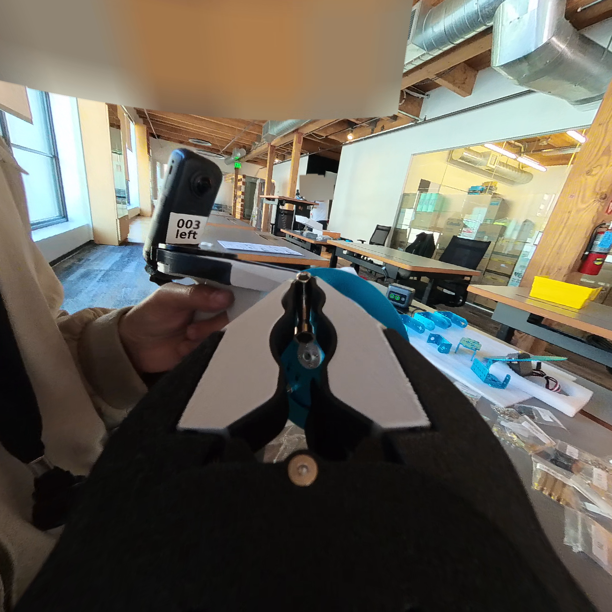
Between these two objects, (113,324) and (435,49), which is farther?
(435,49)

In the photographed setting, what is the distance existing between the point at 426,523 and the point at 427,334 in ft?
2.043

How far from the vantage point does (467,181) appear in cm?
431.5

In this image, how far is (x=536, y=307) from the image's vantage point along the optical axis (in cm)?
108.9

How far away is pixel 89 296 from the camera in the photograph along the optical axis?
7.623 ft

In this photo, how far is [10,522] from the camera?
0.488ft

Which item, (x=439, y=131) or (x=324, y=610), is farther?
(x=439, y=131)

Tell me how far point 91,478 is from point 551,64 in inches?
144.74

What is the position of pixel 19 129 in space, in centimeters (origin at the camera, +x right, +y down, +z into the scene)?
(-312.9, -193.0, 280.8)

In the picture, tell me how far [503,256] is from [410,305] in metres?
4.100

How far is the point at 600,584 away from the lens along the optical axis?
0.194m

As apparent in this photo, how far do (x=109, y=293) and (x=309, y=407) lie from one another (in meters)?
2.954

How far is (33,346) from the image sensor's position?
19.2 centimetres

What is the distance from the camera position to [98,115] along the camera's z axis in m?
3.569

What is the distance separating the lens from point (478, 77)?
397.9 cm

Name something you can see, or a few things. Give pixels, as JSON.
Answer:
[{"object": "teal disc", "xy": [360, 298]}]

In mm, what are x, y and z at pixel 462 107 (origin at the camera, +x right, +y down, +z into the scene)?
(2576, -3261, 4213)

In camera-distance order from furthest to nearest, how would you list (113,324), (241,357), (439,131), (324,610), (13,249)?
(439,131), (113,324), (13,249), (241,357), (324,610)
